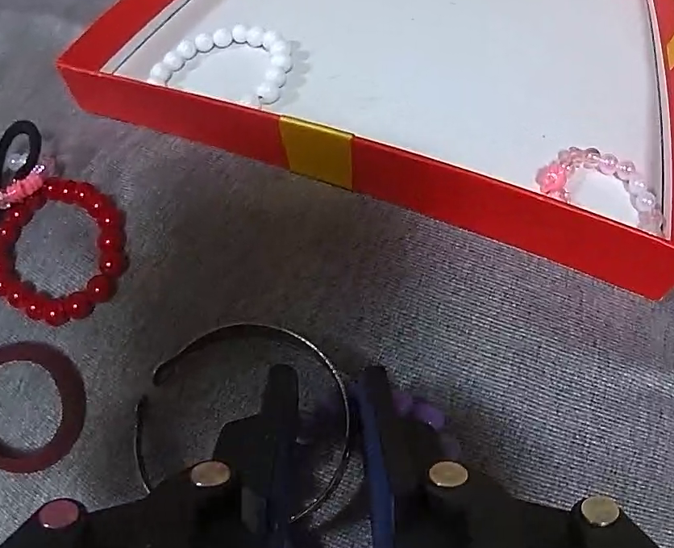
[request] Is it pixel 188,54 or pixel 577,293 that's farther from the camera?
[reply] Pixel 188,54
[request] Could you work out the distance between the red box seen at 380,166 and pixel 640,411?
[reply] Around 11.3 cm
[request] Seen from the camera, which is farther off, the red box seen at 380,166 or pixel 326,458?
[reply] The red box seen at 380,166
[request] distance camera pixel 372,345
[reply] Around 14.4 cm
